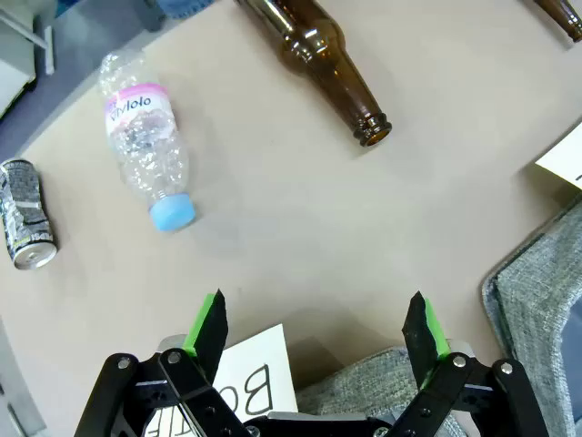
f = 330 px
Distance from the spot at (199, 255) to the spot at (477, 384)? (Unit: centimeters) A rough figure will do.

20 cm

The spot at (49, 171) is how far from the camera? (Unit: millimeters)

263 mm

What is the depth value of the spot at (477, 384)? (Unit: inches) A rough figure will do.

3 in

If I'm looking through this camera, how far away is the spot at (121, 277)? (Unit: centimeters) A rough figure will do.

24 cm

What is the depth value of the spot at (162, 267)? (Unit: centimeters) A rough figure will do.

23 cm

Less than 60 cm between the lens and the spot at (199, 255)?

yes

